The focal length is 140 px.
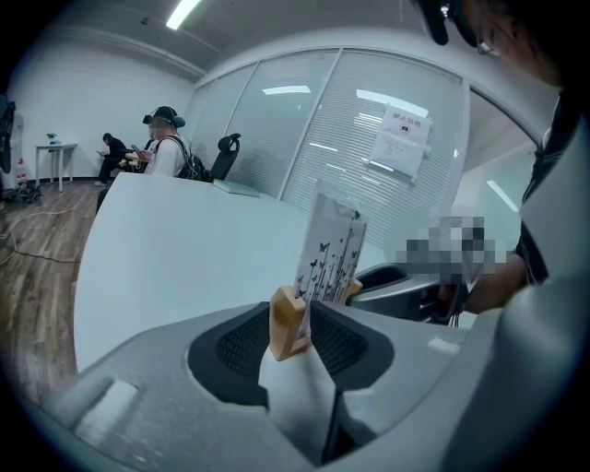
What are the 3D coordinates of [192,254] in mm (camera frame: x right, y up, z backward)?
(-164, -35, -198)

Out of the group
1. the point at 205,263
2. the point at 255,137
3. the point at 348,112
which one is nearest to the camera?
the point at 205,263

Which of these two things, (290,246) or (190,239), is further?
(290,246)

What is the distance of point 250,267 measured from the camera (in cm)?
23.4

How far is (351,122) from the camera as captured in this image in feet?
2.687

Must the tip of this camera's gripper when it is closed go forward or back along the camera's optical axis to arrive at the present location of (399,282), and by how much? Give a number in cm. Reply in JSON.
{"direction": "forward", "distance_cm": 2.0}

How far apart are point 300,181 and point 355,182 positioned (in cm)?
42.1

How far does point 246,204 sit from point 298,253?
0.381 m

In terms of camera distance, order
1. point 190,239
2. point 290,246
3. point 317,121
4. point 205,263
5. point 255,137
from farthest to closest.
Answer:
point 255,137
point 317,121
point 290,246
point 190,239
point 205,263

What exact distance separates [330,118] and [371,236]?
3.113 feet

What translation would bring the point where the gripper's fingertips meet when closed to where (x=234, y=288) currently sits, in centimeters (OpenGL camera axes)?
(-8.9, -2.2, -6.9)

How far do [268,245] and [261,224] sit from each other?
0.134 metres

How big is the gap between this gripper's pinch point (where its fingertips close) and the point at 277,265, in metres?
0.165

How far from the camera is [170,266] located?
155 millimetres

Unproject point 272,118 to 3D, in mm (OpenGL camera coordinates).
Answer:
(-196, 1120, -1116)

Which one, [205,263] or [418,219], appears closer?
[205,263]

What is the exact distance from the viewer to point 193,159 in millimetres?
837

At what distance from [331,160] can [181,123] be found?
3.795ft

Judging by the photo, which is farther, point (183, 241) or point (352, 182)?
point (352, 182)

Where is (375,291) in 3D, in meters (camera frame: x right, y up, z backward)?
(0.087, -0.061, -0.128)

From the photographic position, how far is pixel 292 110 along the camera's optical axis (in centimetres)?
101.2

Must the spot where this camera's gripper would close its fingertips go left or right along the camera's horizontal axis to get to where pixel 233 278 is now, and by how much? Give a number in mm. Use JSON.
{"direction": "left", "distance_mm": 96}

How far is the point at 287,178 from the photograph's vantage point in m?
1.103

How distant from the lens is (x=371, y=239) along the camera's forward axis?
866mm

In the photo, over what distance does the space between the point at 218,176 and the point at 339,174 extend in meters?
0.941

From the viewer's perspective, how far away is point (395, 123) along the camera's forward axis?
673 mm

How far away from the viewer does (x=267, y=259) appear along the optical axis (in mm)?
278
